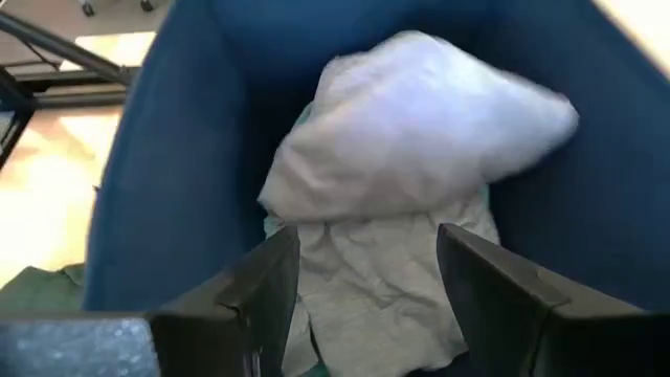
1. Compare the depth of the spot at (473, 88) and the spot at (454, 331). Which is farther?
the spot at (454, 331)
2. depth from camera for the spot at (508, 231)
approx. 0.313 metres
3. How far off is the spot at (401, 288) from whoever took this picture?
approx. 0.309 metres
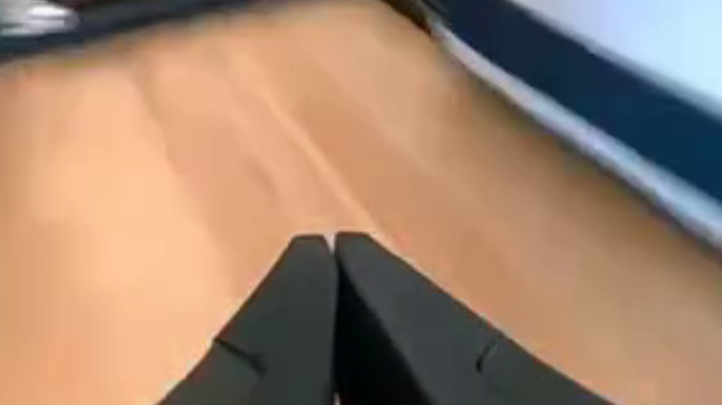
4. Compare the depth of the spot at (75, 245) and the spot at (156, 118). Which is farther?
the spot at (156, 118)
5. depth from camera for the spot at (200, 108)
approx. 0.611 metres
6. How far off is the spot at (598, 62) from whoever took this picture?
approx. 0.459 metres
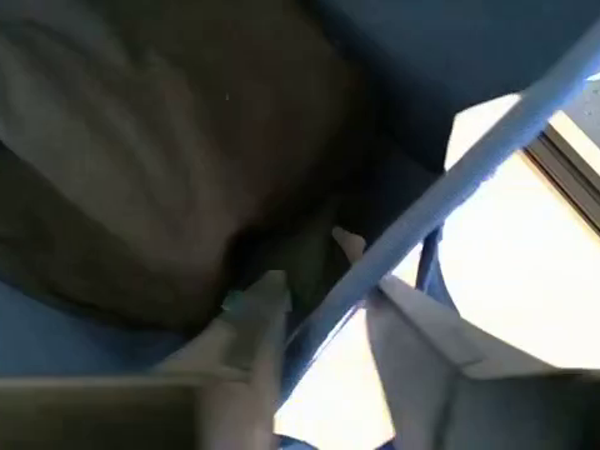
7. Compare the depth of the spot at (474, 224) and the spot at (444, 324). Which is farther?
the spot at (474, 224)
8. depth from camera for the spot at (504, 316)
approx. 0.302 metres
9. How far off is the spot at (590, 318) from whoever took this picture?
approx. 0.285 metres
